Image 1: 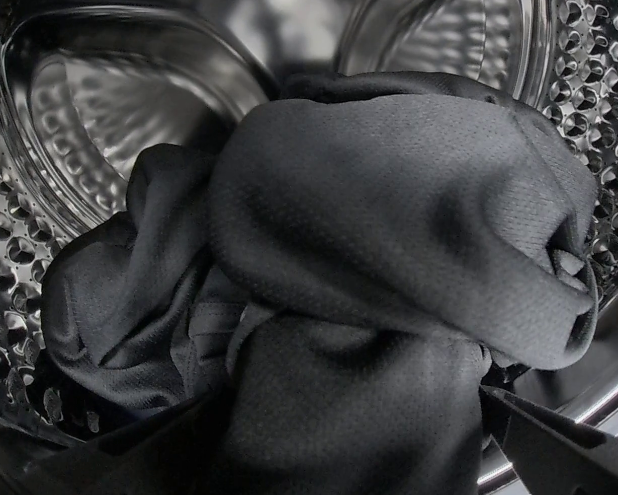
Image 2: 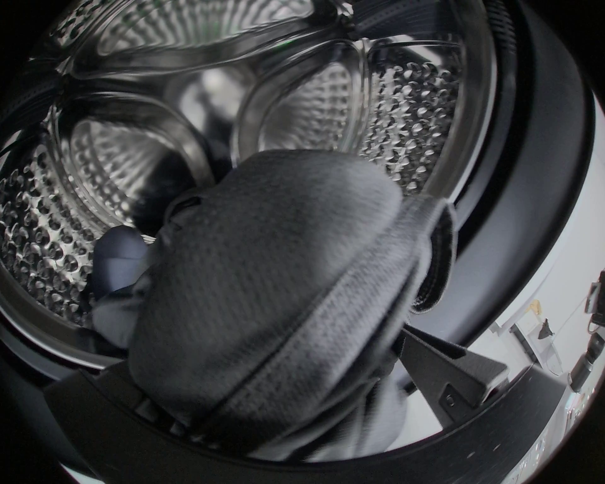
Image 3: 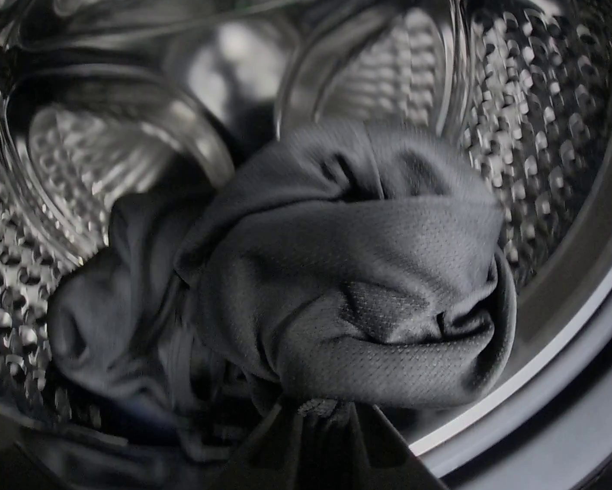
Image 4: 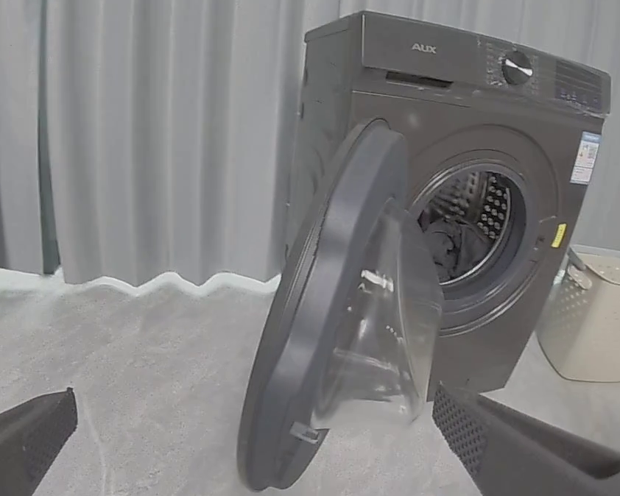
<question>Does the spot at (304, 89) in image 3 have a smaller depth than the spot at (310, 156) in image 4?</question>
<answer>yes</answer>
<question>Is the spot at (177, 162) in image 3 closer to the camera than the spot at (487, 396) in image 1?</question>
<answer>no</answer>
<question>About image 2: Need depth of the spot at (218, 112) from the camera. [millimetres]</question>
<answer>~150 mm</answer>
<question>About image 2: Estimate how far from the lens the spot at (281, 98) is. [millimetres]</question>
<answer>~173 mm</answer>
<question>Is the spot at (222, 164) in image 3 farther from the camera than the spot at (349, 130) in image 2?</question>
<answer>no</answer>
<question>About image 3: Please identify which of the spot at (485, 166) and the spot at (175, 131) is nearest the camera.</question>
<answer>the spot at (175, 131)</answer>
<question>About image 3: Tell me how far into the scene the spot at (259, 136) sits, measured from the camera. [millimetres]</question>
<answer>~176 mm</answer>
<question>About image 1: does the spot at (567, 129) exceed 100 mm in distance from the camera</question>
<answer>yes</answer>
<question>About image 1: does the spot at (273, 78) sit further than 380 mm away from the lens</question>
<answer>no</answer>
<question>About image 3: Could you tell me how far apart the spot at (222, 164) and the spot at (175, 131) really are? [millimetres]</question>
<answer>~48 mm</answer>
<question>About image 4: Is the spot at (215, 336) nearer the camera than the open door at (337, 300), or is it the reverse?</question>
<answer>the open door at (337, 300)</answer>
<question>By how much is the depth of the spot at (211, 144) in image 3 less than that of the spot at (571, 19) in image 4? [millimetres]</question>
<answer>989 mm</answer>
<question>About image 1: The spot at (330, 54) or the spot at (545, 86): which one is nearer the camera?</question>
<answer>the spot at (330, 54)</answer>
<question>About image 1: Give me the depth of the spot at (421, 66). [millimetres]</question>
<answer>~172 mm</answer>
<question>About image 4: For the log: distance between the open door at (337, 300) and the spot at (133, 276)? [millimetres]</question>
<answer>~1085 mm</answer>
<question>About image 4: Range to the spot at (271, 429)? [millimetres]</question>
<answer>~284 mm</answer>
